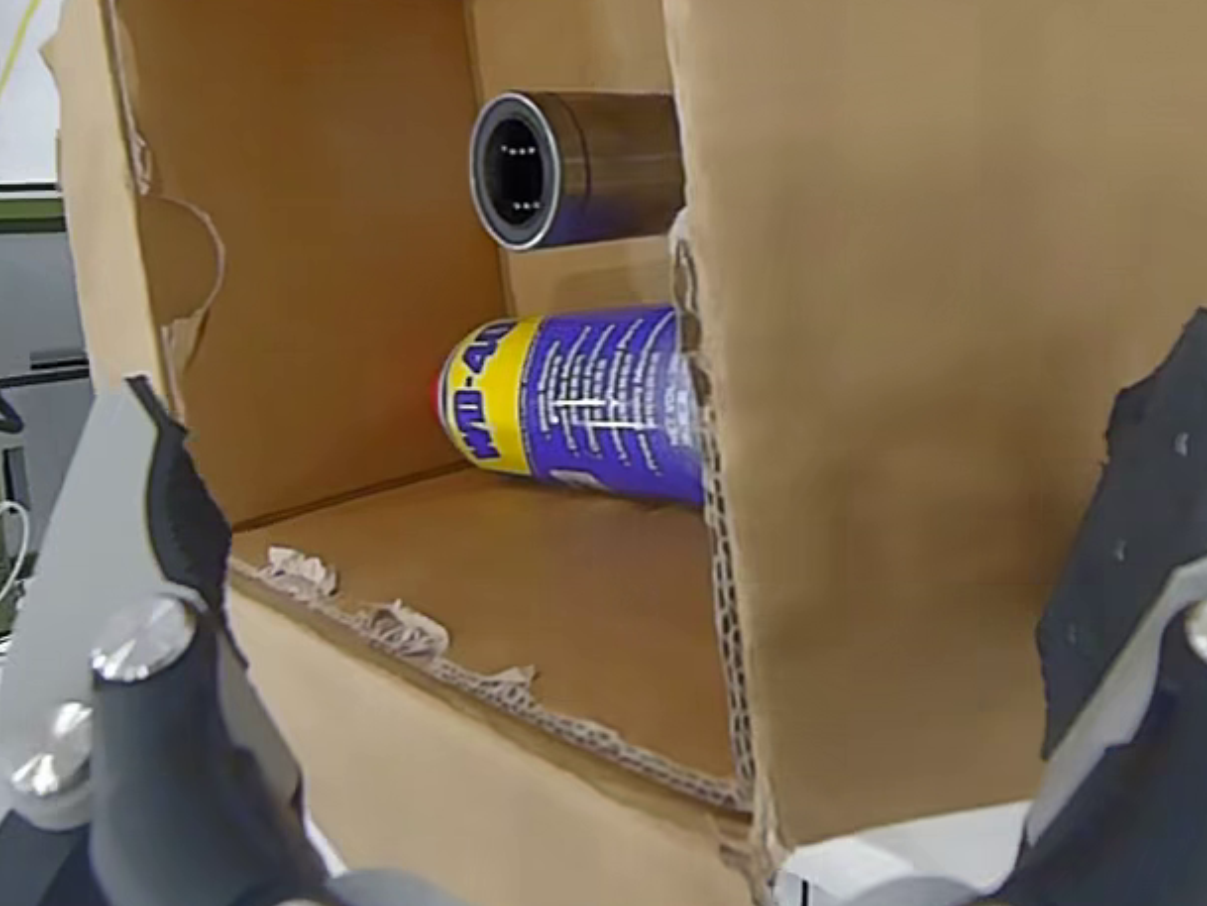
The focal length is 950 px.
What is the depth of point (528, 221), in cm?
30.3
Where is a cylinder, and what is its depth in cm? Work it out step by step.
Position in the image: (559, 169)
Opposite edges: (566, 93), (585, 243)
Apparent size = √((585 − 566)² + (243 − 93)²) = 151 px
Real size ≈ 4.7 cm
Distance = focal length × real size ÷ apparent size = 950 × 4.7 ÷ 151 = 29.6 cm
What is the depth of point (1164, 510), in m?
0.09
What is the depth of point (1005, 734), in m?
0.14
